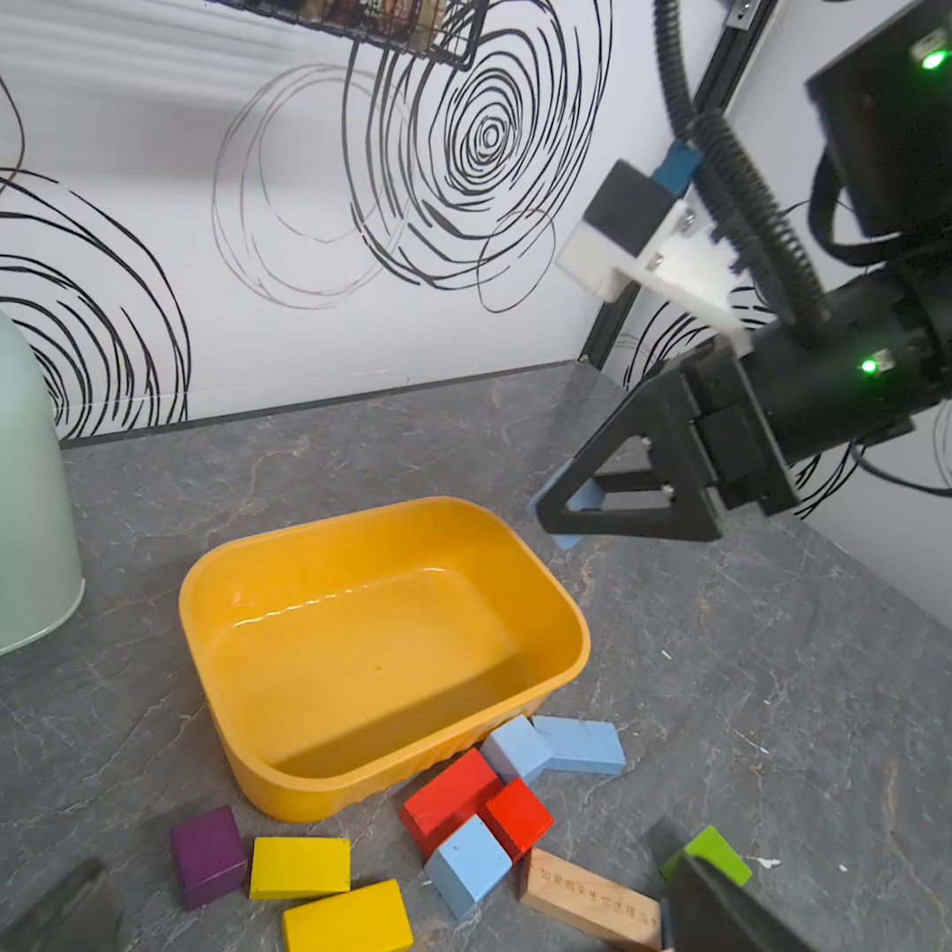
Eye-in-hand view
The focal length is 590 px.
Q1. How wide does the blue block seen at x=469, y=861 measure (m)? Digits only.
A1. 0.039

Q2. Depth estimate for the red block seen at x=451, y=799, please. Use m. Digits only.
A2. 0.342

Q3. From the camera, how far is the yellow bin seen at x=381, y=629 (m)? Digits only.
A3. 0.431

